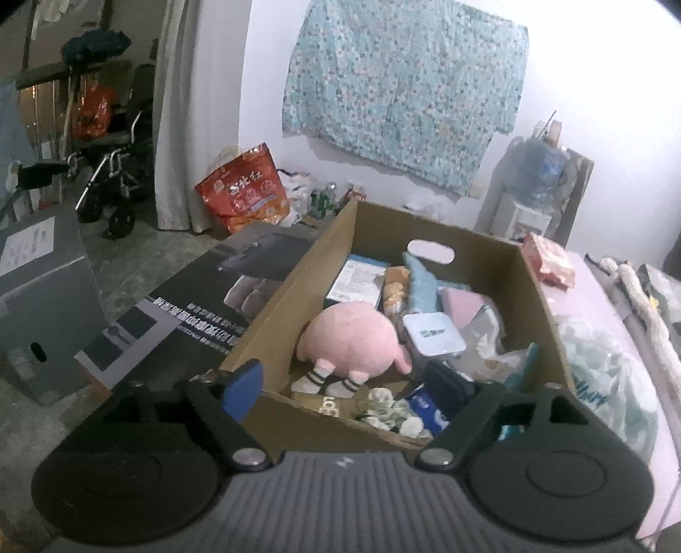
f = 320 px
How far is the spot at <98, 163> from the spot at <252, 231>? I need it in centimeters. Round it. 122 centimeters
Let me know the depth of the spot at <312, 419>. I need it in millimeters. 204 millimeters
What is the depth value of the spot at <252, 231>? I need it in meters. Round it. 0.71 meters
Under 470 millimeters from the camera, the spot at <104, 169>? Nope
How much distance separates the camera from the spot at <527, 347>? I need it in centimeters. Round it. 33 centimeters
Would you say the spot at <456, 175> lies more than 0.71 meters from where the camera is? Yep
